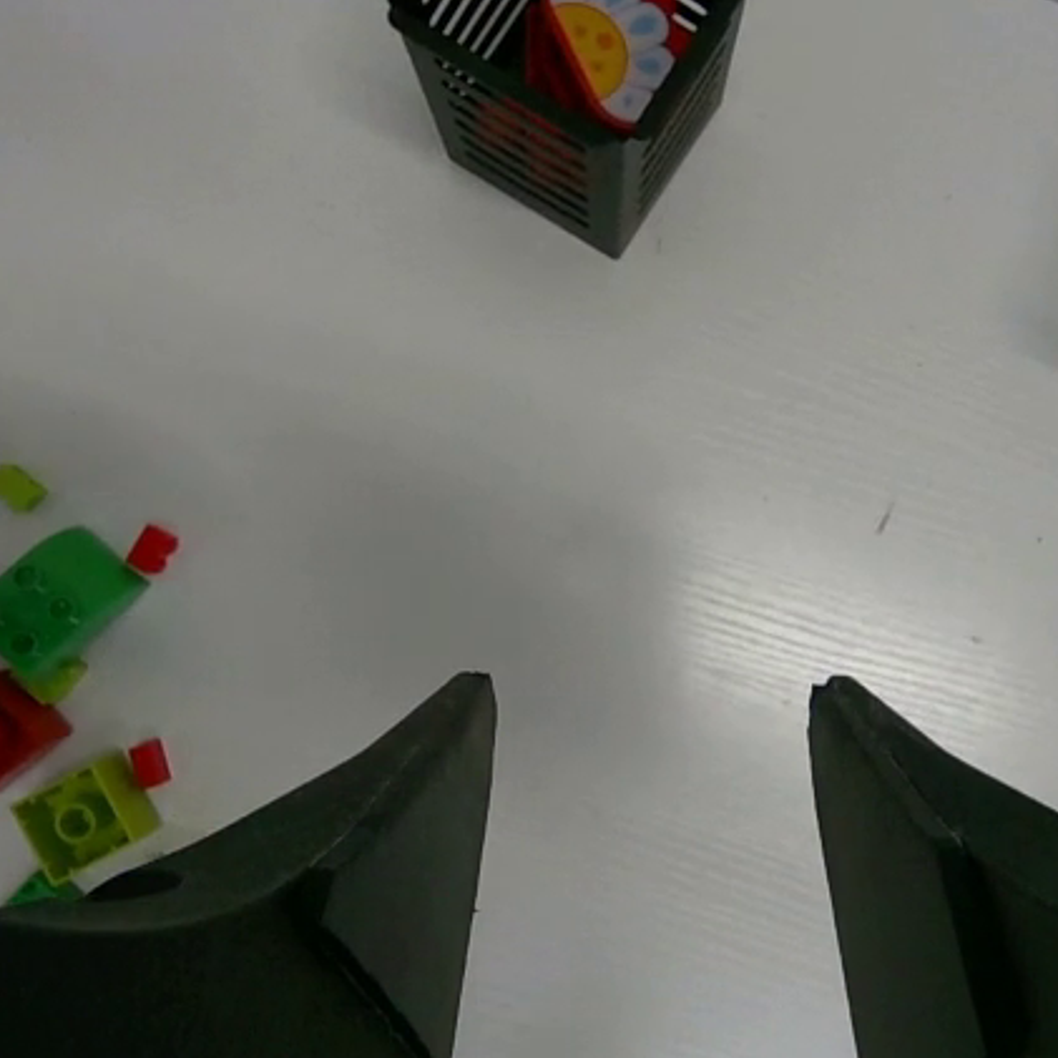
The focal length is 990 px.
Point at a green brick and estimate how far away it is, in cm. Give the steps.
Location: (84, 818)
Endpoints: (64, 776), (107, 856)
Size in pixels = √((107 − 64)² + (856 − 776)²) = 91 px
Actual size ≈ 3.1 cm
Depth = focal length × actual size / size in pixels = 990 × 3.1 / 91 = 33.7 cm
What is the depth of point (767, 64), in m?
0.375
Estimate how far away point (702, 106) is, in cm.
33.9
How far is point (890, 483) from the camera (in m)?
0.376
